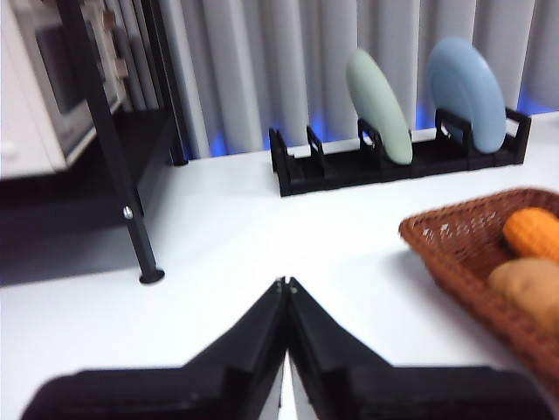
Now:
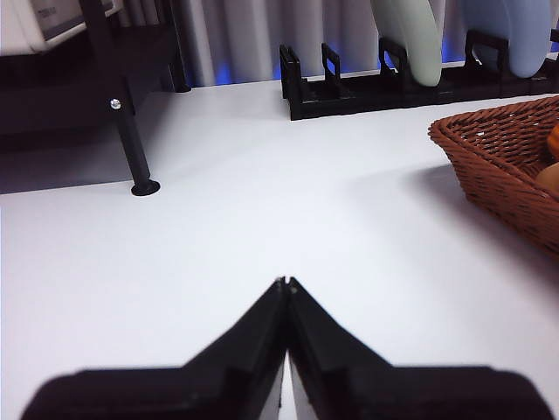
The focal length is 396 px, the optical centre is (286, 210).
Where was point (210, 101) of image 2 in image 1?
[206, 174]
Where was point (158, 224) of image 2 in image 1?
[165, 315]
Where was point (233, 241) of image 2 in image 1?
hidden
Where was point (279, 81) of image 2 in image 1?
[269, 154]
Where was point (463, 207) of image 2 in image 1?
[432, 293]
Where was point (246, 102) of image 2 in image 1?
[239, 176]
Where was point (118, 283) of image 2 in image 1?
hidden
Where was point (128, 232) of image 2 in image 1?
[138, 324]
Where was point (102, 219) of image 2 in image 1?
[114, 310]
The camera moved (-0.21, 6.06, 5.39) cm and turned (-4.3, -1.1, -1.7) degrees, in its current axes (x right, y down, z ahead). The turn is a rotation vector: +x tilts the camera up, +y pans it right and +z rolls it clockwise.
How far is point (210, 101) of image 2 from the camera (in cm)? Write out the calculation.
In image 1: (206, 174)
Lens distortion: small
With the camera's turn undone = (206, 174) rotated by (4.3, 1.1, 1.7) degrees = (215, 142)
Disparity in y = 142 - 101 = 41 px
Pixels from centre = 142 - 210 = -68 px
Depth = (focal length × move down - pixels from centre × move ahead) / disparity = (396 × 6.06 - (-68) × 5.39) / 41 = (2399.76 - (-366.52)) / 41 = 2766.28 / 41 = 67.5 cm
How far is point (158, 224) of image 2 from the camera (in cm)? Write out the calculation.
In image 1: (165, 315)
Lens distortion: small
With the camera's turn undone = (165, 315) rotated by (4.3, 1.1, 1.7) degrees = (173, 280)
Disparity in y = 280 - 224 = 56 px
Pixels from centre = 280 - 210 = 70 px
Depth = (focal length × move down - pixels from centre × move ahead) / disparity = (396 × 6.06 - 70 × 5.39) / 56 = (2399.76 - 377.3) / 56 = 2022.46 / 56 = 36.1 cm
